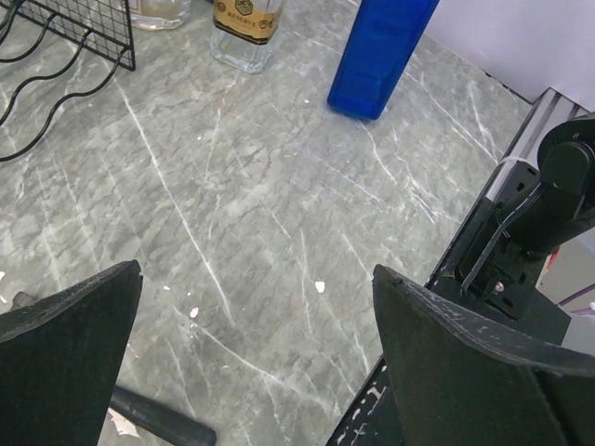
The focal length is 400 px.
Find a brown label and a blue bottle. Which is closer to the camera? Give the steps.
Brown label: pixel (242, 20), depth ~ 39.6 cm
Blue bottle: pixel (390, 25), depth ~ 35.1 cm
Comparison: 35.1 < 39.6
Closer: blue bottle
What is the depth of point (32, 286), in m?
0.289
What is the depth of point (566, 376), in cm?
5.3
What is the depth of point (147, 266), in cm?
31.6
